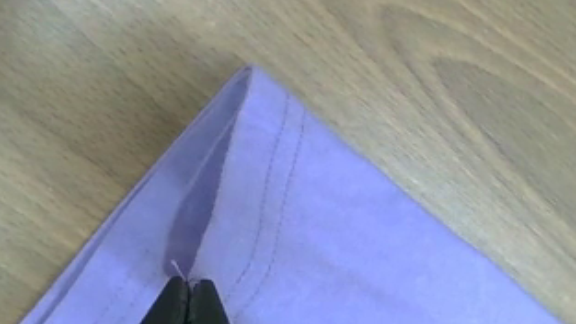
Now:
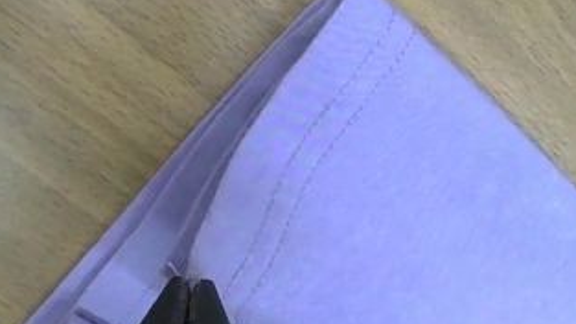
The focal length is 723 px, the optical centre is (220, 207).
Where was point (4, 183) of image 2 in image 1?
out of view
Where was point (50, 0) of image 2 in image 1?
out of view
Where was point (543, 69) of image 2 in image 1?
[409, 155]
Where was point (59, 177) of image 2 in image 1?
[1, 254]
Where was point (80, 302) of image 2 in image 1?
out of view
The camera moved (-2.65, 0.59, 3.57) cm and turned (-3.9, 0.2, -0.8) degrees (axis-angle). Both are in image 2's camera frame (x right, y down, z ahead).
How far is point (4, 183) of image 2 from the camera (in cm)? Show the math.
In image 1: out of view, so can't triangulate
Depth ≈ 18.1 cm
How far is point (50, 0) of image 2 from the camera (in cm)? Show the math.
In image 1: out of view, so can't triangulate
Depth ≈ 17.1 cm
